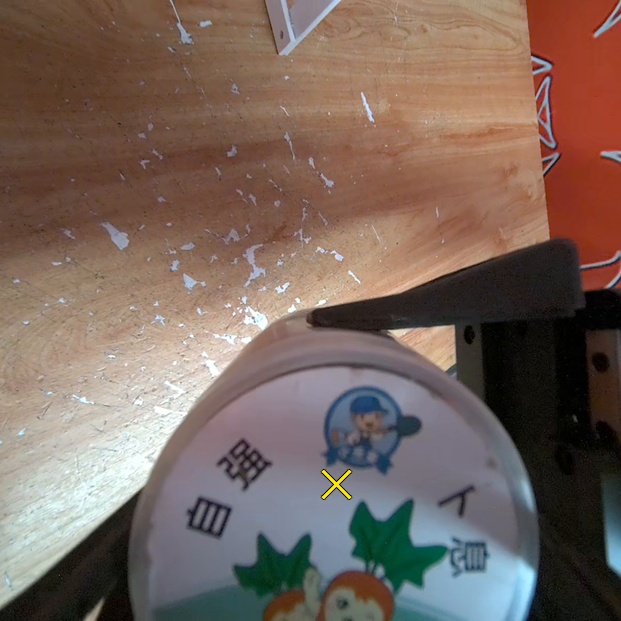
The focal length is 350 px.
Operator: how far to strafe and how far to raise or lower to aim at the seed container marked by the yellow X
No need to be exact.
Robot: Right: 2 mm, up: 30 mm.
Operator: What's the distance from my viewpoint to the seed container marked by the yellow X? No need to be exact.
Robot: 65 mm.
